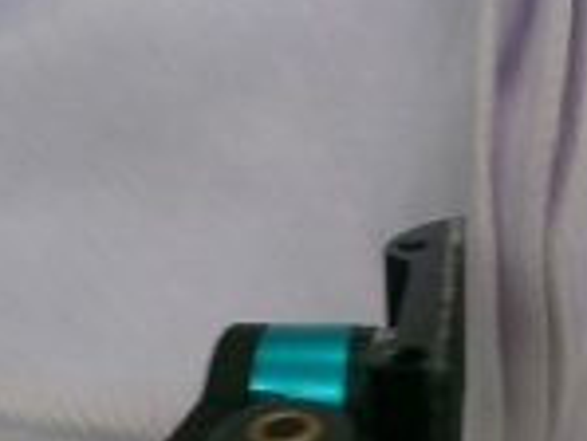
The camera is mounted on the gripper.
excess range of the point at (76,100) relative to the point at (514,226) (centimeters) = 6.7
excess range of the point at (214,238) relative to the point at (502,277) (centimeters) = 4.3
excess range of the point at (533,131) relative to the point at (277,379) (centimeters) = 7.6
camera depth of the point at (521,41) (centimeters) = 17.0
